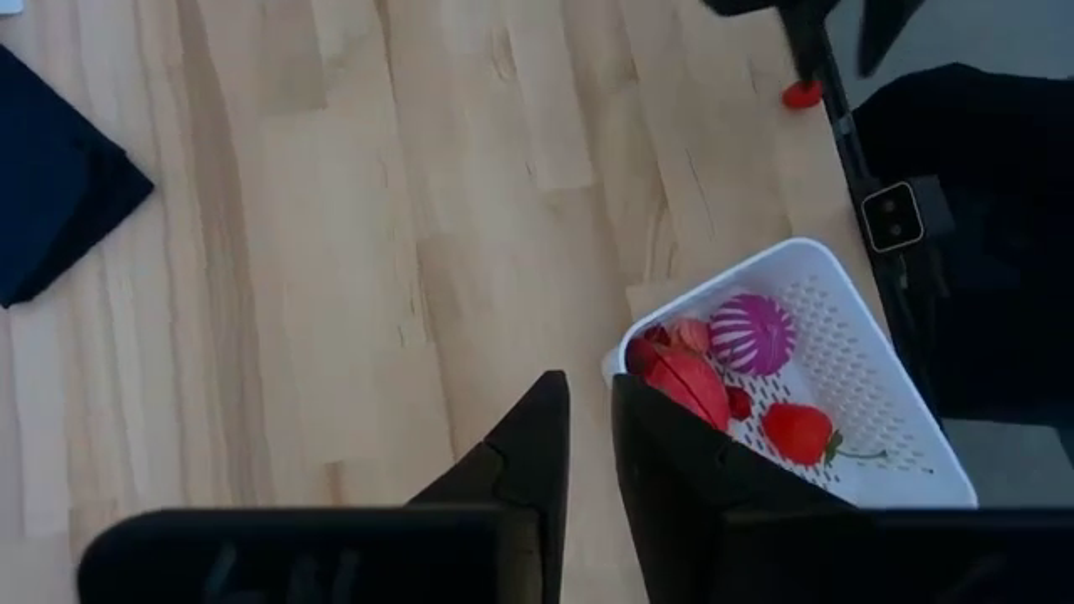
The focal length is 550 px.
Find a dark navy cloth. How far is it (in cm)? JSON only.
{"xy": [76, 187], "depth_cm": 33.5}
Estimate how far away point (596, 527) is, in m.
0.362
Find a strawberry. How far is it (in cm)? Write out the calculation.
Pixel: (796, 425)
Edges: (806, 465), (832, 423)
Span in pixels = sqrt((832 - 806)^2 + (465 - 423)^2) = 49 px
Physical span ≈ 3.2 cm
Distance = focal length * physical span / span in pixels = 550 * 3.2 / 49 = 35.9 cm
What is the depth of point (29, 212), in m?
0.335
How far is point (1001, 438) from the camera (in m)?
0.410
